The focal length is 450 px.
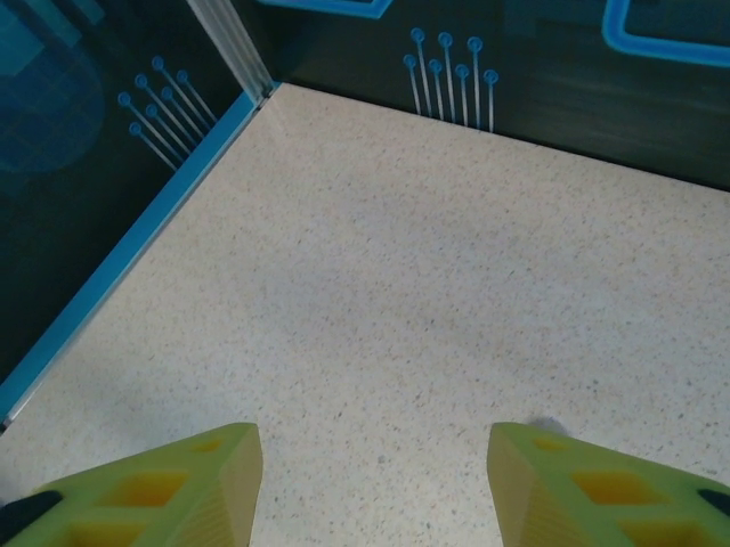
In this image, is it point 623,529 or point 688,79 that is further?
point 688,79

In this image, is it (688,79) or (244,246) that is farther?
(244,246)

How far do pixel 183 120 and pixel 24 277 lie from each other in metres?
0.327

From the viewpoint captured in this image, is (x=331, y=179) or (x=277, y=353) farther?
(x=331, y=179)

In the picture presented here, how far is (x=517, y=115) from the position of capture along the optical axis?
547 millimetres

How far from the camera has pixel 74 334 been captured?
632mm

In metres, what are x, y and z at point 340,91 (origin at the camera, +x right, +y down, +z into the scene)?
(-0.041, -0.293, 0.700)

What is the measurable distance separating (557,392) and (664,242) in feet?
0.658

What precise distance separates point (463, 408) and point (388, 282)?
16.8cm

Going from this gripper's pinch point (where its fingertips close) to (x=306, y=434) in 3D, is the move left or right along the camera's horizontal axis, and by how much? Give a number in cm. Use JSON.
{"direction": "left", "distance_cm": 6.6}

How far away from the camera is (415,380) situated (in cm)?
47.0

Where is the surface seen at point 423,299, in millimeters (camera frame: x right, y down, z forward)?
(65, 24, 509)

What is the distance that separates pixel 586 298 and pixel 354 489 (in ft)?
1.005

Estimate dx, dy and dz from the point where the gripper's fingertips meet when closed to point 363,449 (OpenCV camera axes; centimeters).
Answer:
(-0.5, 14.0, 35.9)

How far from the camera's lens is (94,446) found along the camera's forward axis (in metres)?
0.536

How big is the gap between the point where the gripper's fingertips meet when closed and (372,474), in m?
0.381

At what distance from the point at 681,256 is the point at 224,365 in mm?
519

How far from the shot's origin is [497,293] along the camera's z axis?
48.9cm

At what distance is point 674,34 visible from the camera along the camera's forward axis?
37.9cm

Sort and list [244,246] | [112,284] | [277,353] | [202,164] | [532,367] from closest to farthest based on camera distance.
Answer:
[532,367] < [277,353] < [244,246] < [112,284] < [202,164]

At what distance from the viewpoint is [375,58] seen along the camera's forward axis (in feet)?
1.970

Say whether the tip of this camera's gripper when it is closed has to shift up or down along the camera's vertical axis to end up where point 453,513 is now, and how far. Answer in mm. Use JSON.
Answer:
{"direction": "down", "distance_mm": 181}

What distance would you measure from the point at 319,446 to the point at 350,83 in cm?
51.3

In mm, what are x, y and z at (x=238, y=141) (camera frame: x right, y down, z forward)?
(-205, -219, 716)

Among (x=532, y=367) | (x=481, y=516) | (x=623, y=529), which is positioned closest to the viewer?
(x=623, y=529)

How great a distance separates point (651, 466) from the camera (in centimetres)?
6.9

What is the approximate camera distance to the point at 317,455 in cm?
46.2
